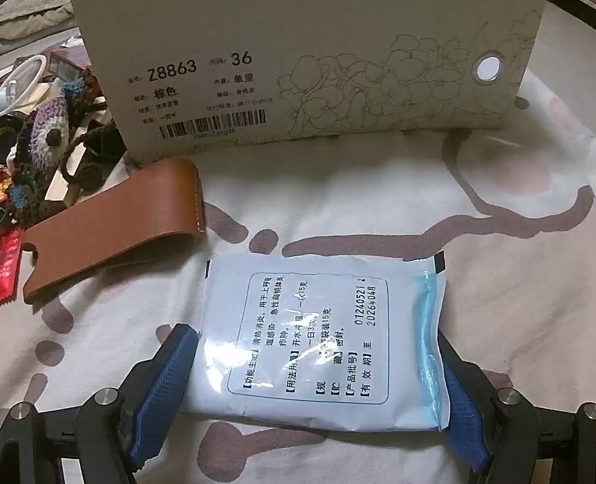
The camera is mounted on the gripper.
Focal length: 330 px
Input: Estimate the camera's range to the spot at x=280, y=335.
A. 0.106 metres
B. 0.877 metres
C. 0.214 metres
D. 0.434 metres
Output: A. 0.106 metres
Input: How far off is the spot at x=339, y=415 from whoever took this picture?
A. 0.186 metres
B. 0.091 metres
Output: B. 0.091 metres
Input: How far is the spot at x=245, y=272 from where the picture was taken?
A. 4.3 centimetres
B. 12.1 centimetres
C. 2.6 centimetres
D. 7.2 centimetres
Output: B. 12.1 centimetres
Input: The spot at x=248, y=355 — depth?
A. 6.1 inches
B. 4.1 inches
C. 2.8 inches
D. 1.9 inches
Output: B. 4.1 inches
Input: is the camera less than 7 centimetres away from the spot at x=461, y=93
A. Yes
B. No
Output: B. No
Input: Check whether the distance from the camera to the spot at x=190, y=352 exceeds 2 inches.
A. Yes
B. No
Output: A. Yes
